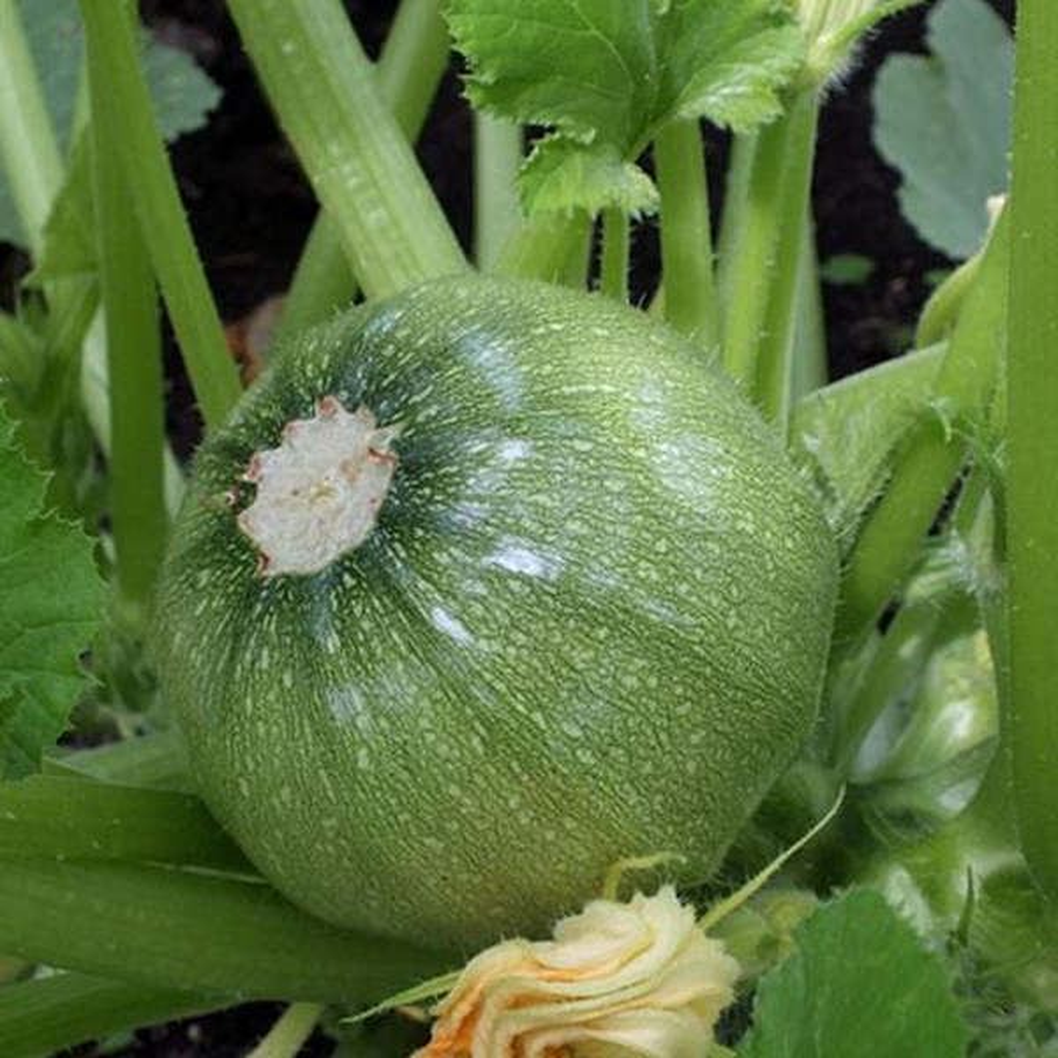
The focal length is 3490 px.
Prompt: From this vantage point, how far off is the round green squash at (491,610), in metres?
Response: 0.664

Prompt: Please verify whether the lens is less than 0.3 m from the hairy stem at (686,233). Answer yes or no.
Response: No

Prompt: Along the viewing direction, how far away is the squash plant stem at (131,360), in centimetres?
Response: 82.9

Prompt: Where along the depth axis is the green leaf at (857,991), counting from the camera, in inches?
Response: 23.2

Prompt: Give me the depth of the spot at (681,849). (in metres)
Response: 0.686

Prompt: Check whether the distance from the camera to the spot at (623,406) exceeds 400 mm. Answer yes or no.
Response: Yes

